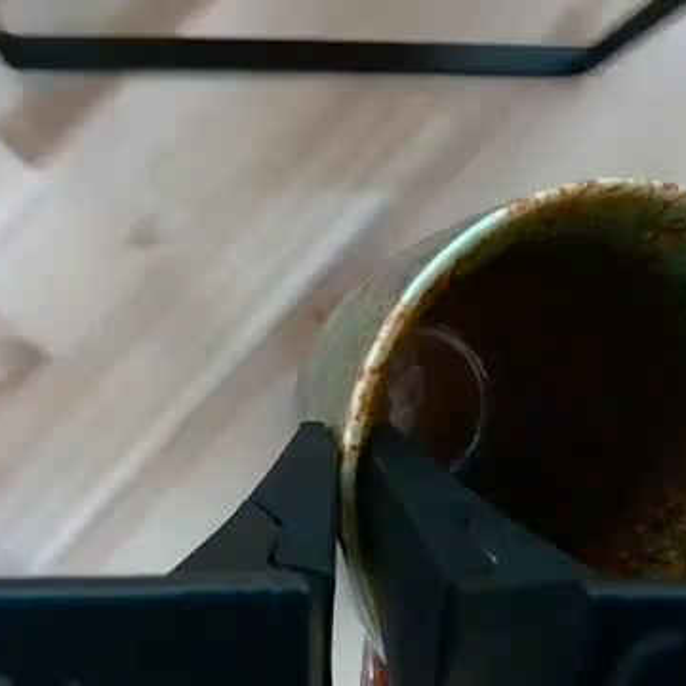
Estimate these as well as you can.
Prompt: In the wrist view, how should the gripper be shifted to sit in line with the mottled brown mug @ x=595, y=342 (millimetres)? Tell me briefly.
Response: 65 mm right and 3 mm up, roughly.

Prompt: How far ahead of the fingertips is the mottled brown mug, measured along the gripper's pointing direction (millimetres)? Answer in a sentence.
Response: That'd be 52 mm.

